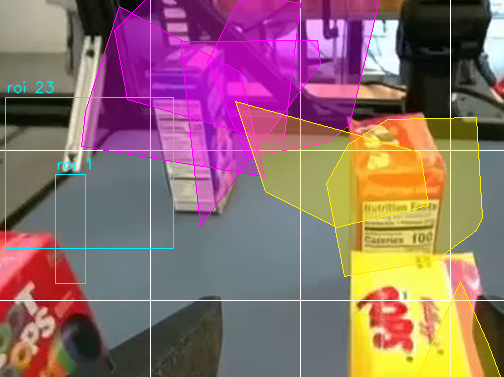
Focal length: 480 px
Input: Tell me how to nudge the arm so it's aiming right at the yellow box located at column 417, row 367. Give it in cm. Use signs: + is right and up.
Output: (1.5, -1.6)
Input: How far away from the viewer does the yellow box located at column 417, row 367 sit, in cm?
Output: 11.9
